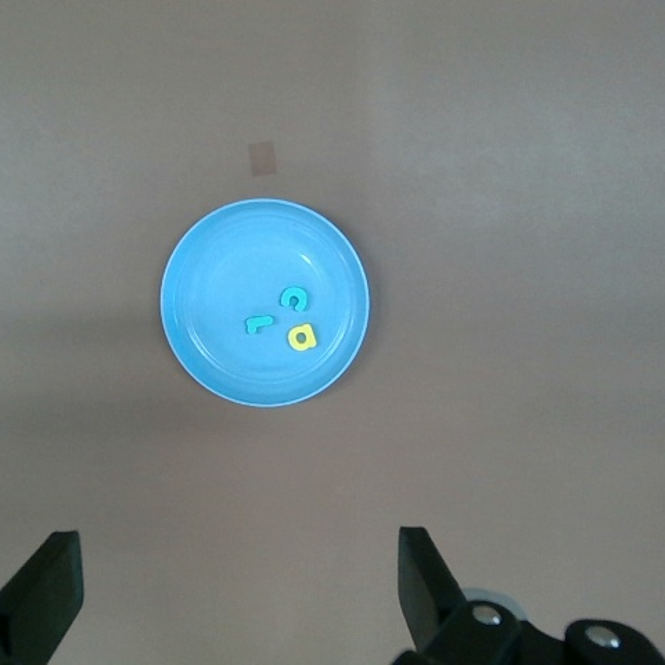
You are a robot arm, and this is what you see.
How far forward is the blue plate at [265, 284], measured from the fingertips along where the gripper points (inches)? It's 14.3 in.
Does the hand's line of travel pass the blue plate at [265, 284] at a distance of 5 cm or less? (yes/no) No
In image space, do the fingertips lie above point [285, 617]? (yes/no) Yes.
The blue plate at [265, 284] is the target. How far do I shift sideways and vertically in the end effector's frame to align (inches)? Go 0.1 in left and 3.3 in up.
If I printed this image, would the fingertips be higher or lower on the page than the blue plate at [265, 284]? In the image, the fingertips appear lower than the blue plate at [265, 284].
